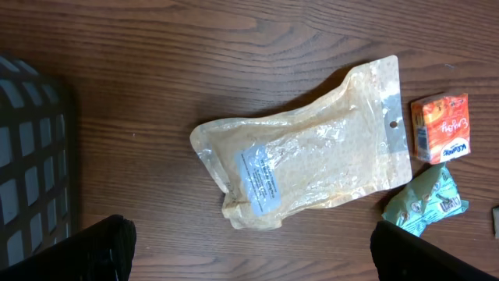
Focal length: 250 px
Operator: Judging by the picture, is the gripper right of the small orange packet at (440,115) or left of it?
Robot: left
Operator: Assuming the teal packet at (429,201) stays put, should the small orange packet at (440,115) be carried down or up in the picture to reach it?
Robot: down
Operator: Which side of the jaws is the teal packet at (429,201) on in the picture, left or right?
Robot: right
